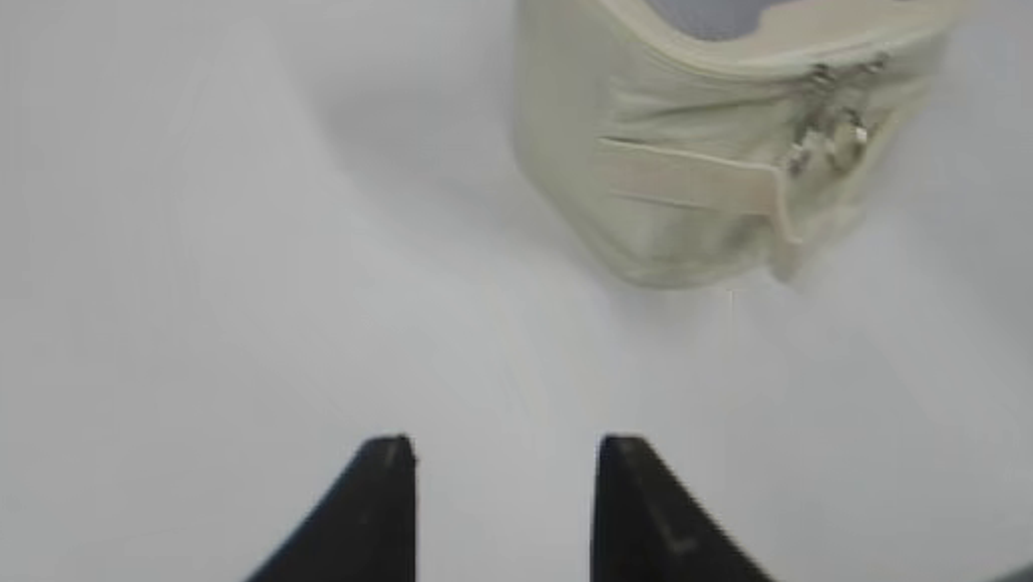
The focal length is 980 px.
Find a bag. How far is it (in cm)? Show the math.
Position in the image: (737, 17)
Edge pixels: (518, 65), (937, 65)
Apparent size = 937 - 518 = 419 px
True size: about 17.9 cm
Distance from the camera = focal length * true size / apparent size = 980 * 17.9 / 419 = 41.9 cm
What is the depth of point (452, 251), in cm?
47.6
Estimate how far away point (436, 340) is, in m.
0.44
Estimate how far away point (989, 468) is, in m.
0.40
